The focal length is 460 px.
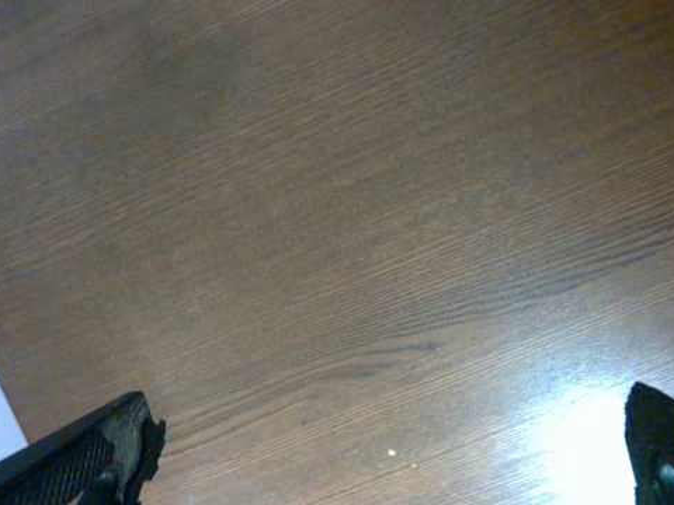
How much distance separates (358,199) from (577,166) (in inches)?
6.29

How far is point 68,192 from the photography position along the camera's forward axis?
0.357 m

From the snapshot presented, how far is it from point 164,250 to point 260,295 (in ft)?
0.260

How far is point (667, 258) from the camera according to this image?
1.012 ft

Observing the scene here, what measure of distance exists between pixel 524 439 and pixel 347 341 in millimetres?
148

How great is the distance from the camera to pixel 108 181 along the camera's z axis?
0.353 metres

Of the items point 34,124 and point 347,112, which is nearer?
point 347,112

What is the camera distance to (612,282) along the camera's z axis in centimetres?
31.3

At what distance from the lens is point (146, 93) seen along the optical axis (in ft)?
1.145

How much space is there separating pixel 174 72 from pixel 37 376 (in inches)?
9.99

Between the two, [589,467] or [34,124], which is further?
[34,124]

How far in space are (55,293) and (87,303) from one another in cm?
2.6

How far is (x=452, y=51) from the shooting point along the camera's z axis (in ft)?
1.060

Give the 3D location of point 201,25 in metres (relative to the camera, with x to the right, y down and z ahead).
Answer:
(-0.100, -0.168, 0.343)

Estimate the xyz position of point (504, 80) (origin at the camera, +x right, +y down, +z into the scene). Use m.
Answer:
(0.121, -0.124, 0.319)

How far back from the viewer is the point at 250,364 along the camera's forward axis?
0.344 m

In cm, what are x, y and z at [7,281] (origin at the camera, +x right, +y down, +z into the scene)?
(-25.0, 2.2, 36.4)

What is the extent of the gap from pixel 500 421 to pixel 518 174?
180 millimetres

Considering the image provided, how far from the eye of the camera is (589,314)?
1.035 feet

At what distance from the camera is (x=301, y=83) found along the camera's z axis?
1.102 feet

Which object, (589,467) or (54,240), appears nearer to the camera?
(589,467)
